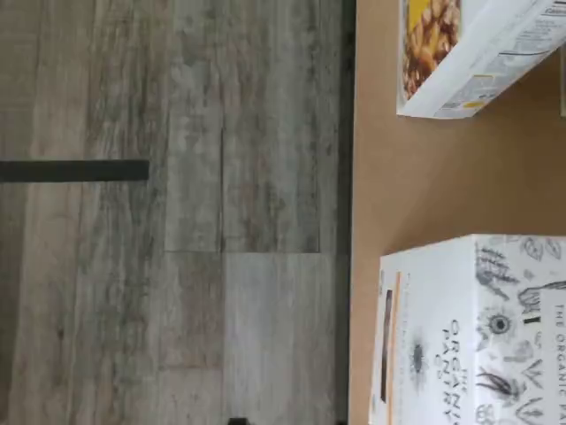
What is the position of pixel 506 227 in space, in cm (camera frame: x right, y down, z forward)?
(16.2, 0.4, 40.2)

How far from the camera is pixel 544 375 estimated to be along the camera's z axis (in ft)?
0.669

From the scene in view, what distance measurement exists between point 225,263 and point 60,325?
145mm

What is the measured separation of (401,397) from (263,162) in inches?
9.63

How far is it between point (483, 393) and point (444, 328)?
3.9 cm

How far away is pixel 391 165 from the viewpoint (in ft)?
1.326

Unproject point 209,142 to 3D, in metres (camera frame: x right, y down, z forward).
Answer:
(-0.072, -0.070, 0.472)

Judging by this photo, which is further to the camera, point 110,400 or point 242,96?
point 242,96

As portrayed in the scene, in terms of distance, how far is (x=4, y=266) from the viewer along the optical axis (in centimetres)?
45.2

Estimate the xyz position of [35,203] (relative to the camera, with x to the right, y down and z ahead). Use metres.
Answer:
(-0.218, -0.016, 0.459)

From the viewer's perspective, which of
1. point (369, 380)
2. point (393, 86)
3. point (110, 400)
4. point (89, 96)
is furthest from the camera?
point (89, 96)

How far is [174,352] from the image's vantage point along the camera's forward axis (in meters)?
0.449

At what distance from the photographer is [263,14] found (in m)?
0.490

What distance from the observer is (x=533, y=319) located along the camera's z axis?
208 millimetres

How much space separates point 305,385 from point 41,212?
269 mm

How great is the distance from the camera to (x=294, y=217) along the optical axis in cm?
46.9

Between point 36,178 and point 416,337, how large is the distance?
35.1 centimetres

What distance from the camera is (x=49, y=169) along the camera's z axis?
1.520 ft

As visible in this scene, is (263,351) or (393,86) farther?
(263,351)

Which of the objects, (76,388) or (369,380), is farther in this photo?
(76,388)

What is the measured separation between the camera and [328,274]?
465mm

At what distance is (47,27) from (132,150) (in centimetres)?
13.7

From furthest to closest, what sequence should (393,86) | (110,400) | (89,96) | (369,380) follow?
(89,96), (110,400), (393,86), (369,380)
